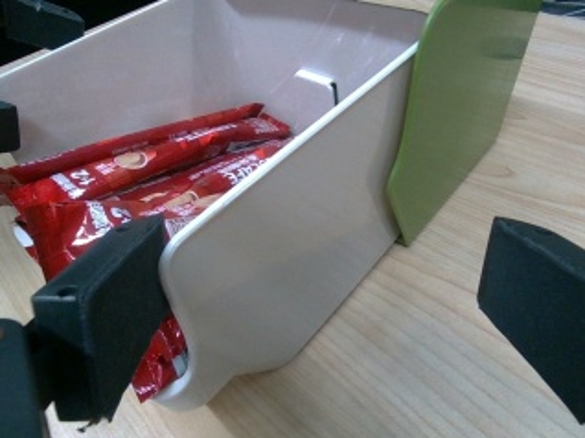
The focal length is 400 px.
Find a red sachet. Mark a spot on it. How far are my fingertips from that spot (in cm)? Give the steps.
Where the fingertips would meet: at (316, 243), depth ≈ 11.2 cm
Red sachet: at (89, 183), depth ≈ 17.0 cm
Ahead = object depth - fingertip depth = 17.0 - 11.2 = 5.8 cm
Right of the fingertips ≈ -9.2 cm
Down from the fingertips ≈ -2.2 cm
Straight-line distance = √(ahead² + right² + down²) = √(5.8² + (-9.2)² + (-2.2)²) = 11.1 cm
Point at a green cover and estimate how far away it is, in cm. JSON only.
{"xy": [473, 43], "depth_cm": 15.8}
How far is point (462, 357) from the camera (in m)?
0.175
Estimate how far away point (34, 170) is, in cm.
17.0
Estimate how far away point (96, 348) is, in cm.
6.3
